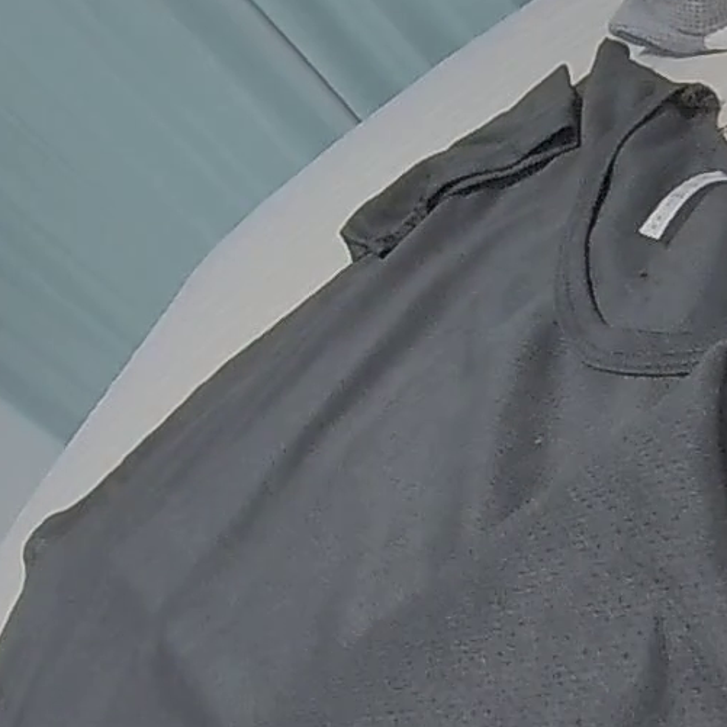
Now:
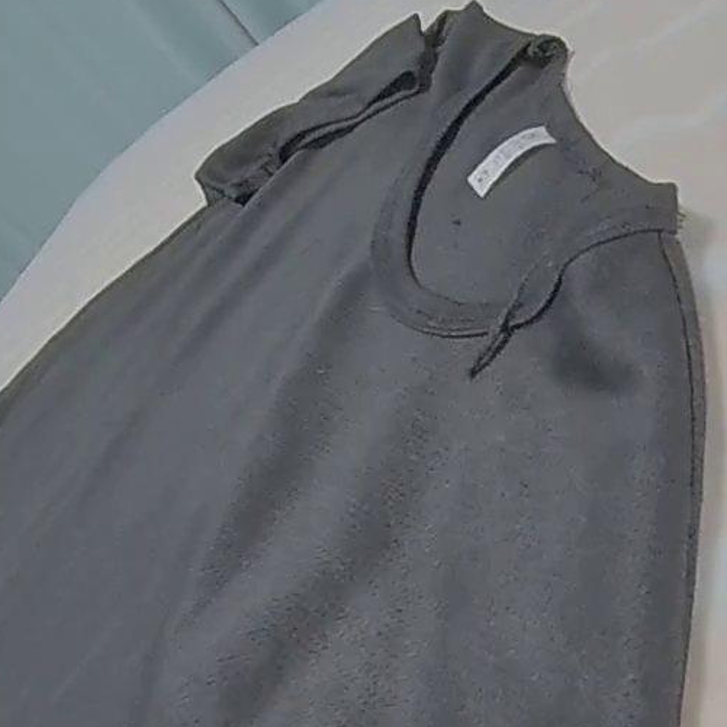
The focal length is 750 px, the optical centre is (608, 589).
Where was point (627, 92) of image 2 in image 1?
out of view
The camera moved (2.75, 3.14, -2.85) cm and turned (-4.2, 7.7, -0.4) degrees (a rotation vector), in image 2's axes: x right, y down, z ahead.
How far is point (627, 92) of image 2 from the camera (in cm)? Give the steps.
Match in image 1: out of view, so can't triangulate
Depth by eye ≈ 22.0 cm
